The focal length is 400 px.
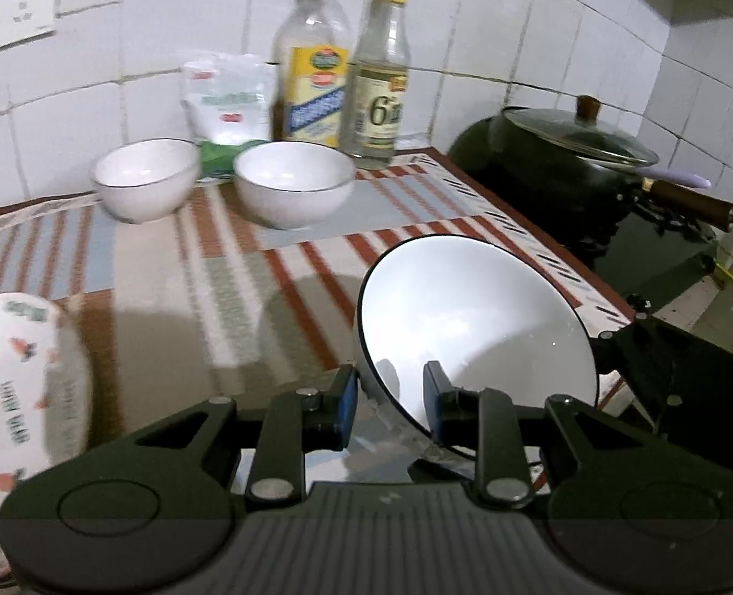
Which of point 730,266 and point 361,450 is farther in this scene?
point 730,266

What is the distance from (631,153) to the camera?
0.42 m

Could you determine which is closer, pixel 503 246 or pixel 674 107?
pixel 503 246

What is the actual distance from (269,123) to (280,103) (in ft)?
0.09

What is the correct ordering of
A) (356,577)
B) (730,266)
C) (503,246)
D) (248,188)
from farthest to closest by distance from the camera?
(730,266)
(503,246)
(248,188)
(356,577)

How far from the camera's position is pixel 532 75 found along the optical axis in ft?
1.97

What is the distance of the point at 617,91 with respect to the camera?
72.9cm

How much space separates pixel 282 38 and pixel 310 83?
7.1cm

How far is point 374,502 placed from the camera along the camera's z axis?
0.190ft

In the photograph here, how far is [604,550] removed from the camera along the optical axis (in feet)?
0.13

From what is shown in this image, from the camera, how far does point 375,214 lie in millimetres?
426

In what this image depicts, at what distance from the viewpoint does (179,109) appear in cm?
40.3

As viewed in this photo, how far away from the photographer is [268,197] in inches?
12.82

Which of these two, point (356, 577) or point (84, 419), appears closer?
point (356, 577)

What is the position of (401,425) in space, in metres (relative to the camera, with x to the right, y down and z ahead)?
(0.011, 0.043, 0.130)

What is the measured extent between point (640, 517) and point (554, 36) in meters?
0.78

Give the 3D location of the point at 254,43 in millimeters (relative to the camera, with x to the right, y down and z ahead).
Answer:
(-136, -297, 392)

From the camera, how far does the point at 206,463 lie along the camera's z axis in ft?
0.23

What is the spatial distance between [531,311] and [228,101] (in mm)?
397

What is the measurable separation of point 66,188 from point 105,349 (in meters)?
0.29

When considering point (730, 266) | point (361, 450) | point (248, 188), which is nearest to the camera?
point (361, 450)

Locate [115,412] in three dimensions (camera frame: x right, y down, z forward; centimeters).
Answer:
(-15.9, 7.4, 21.0)

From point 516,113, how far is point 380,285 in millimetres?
482
